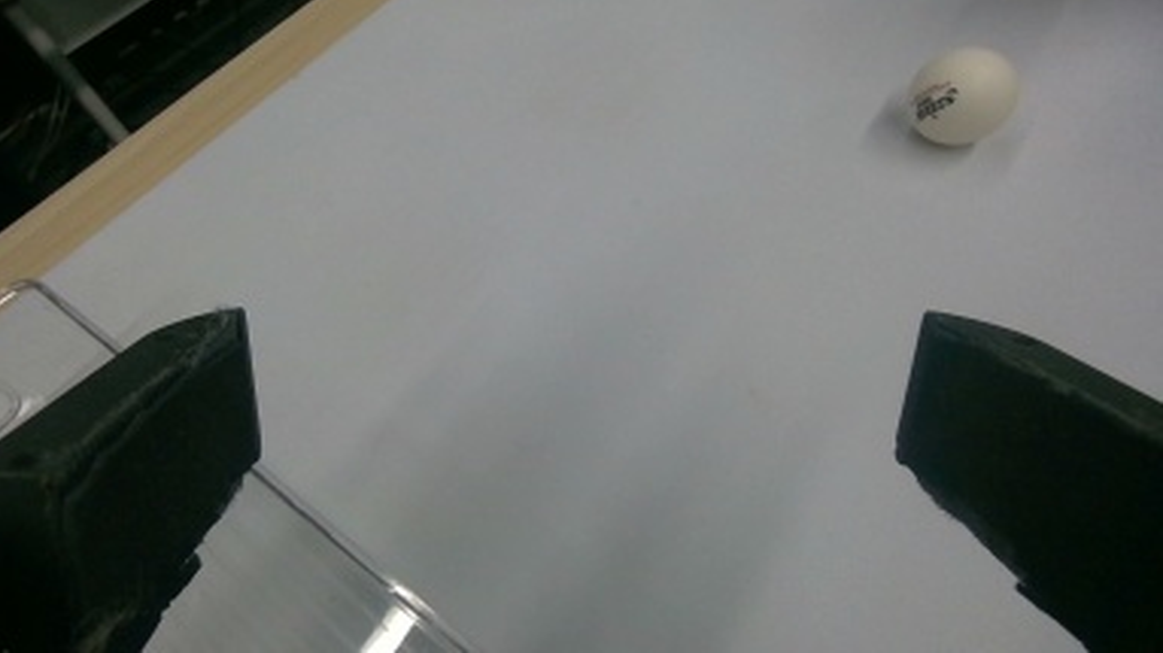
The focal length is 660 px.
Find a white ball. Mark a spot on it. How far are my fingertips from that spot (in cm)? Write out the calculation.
Where the fingertips would meet: pixel (575, 332), depth ≈ 11.4 cm
White ball: pixel (964, 89), depth ≈ 26.4 cm
Ahead = object depth - fingertip depth = 26.4 - 11.4 = 15.0 cm
Right of the fingertips ≈ 17.0 cm
Down from the fingertips ≈ -8.8 cm
Straight-line distance = √(ahead² + right² + down²) = √(15.0² + 17.0² + (-8.8)²) = 24.3 cm
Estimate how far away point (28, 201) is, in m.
1.254
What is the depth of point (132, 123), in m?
1.676
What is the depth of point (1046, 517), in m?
0.064
